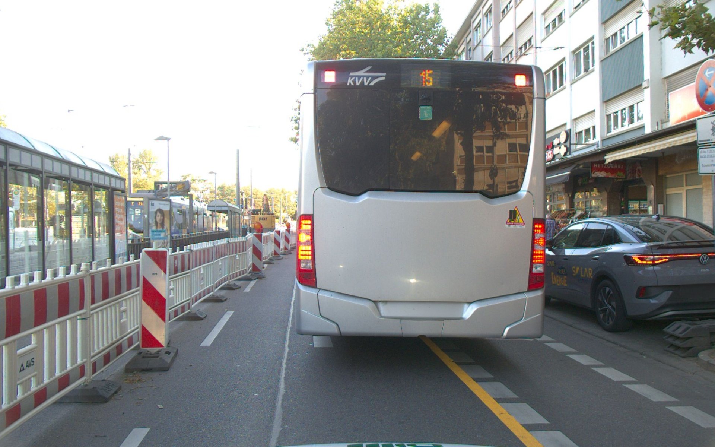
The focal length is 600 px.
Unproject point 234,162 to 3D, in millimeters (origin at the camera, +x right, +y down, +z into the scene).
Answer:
(-12541, -5367, 58580)

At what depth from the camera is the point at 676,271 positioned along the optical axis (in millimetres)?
7876

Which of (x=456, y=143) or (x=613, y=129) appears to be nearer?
(x=456, y=143)

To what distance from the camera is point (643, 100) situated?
780 inches

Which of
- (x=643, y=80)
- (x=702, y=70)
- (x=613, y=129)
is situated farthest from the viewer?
(x=613, y=129)

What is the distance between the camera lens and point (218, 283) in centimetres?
1218

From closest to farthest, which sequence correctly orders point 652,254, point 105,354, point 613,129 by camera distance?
point 105,354
point 652,254
point 613,129

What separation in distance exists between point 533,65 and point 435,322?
2.63 metres

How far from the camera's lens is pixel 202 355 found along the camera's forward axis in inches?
266

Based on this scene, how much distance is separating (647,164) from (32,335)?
19531 mm

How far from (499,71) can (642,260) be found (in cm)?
367

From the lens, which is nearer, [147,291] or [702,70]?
[147,291]

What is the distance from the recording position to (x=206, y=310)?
1039 centimetres

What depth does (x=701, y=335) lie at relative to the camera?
701 cm

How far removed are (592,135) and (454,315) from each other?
2089cm

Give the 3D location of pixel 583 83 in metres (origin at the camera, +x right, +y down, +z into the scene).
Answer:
(9.13, -5.40, 24.91)

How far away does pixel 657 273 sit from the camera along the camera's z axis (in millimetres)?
7933

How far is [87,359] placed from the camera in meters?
5.28

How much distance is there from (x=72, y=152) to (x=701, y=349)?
1293cm

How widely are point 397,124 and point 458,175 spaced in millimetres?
760

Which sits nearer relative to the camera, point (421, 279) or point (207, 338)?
point (421, 279)

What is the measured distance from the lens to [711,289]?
7.87m

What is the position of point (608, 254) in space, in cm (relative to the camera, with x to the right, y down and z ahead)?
(357, 48, 875)
